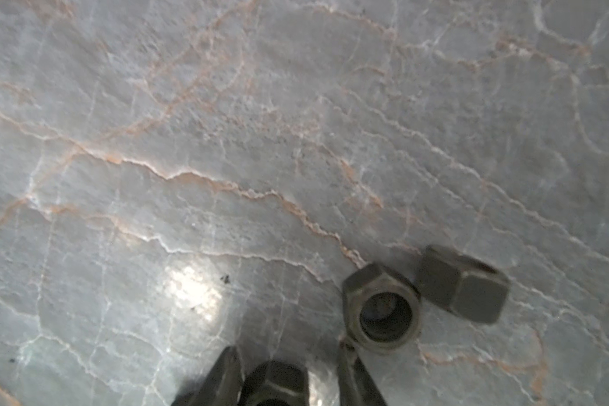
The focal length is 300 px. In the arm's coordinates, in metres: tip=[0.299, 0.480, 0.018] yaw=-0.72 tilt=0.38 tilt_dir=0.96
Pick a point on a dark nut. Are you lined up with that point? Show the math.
Dark nut: at (276, 402)
Going straight down, the gripper lands at: (296, 370)
Error right in the image: about -0.006 m
Error up in the image: about -0.010 m
Image right, in the arm's axes = (cos(yaw), sin(yaw)) = (cos(-0.72), sin(-0.72)) = (0.752, -0.659)
Image up, in the arm's axes = (-sin(yaw), cos(yaw)) = (0.659, 0.752)
Move = error right * image right + error up * image up = -0.006 * (0.752, -0.659) + (-0.010) * (0.659, 0.752) = (-0.011, -0.004) m
Goal = tip + move = (0.299, 0.480) + (-0.011, -0.004) = (0.288, 0.476) m
Length of the move = sqrt((-0.011)^2 + (-0.004)^2) = 0.012 m
Lined up (within 0.02 m)? 0.012 < 0.02, so yes
